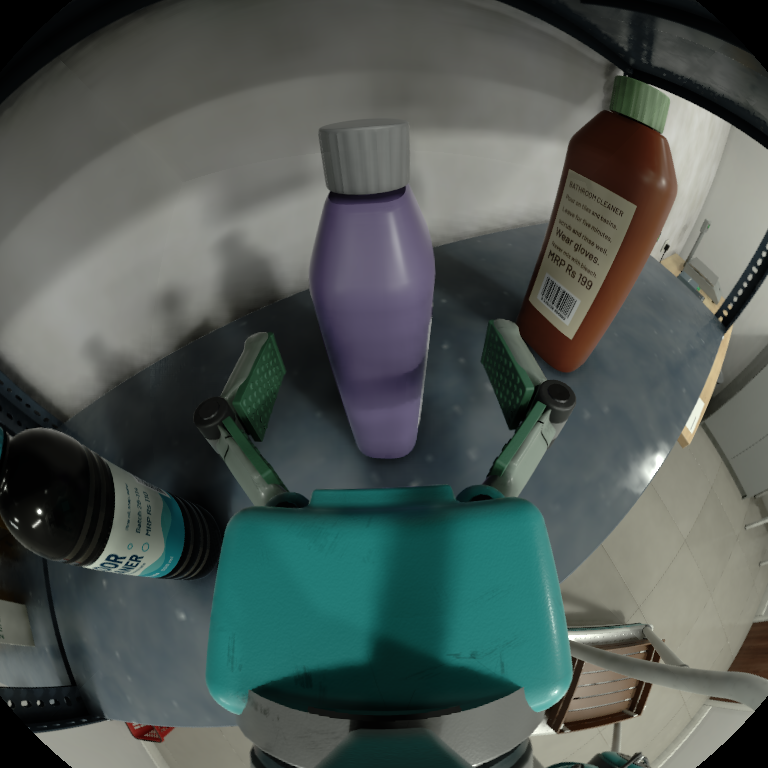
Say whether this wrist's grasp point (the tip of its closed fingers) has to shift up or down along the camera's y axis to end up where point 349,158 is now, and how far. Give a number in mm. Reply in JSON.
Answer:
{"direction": "up", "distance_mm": 52}

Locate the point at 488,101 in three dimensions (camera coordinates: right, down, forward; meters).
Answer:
(0.144, -0.389, 0.260)

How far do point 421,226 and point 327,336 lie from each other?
57mm

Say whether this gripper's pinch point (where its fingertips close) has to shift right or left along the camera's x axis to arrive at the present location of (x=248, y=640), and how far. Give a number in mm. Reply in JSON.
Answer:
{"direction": "left", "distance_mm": 23}

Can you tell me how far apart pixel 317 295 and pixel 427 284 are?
4.0 cm

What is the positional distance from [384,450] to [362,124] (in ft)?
0.632

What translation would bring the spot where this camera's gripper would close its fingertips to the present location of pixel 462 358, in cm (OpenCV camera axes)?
(7.7, -0.6, 14.6)

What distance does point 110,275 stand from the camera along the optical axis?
0.220m

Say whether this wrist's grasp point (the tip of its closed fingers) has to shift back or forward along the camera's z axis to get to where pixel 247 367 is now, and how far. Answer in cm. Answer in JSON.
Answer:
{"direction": "back", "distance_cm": 2.6}

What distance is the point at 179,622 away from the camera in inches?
5.80

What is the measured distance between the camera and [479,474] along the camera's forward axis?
0.715ft

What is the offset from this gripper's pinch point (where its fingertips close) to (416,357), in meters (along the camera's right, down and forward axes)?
(0.015, 0.007, -0.006)

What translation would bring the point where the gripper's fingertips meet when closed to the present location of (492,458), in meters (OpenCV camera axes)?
(0.089, 0.078, 0.089)

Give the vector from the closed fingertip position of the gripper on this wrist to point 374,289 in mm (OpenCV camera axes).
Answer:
(-2, -13, -39)

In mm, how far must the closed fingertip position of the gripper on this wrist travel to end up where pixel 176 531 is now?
170

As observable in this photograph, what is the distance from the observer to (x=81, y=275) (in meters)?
0.194

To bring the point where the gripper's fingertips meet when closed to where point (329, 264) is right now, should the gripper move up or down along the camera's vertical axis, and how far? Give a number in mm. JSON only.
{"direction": "up", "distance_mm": 22}

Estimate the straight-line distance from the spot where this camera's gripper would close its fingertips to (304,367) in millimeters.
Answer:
167

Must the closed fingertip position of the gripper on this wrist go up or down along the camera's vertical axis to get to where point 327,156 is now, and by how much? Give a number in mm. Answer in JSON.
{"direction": "up", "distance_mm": 57}

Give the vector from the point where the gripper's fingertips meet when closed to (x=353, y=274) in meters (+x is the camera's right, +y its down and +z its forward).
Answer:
(-0.009, -0.018, -0.041)
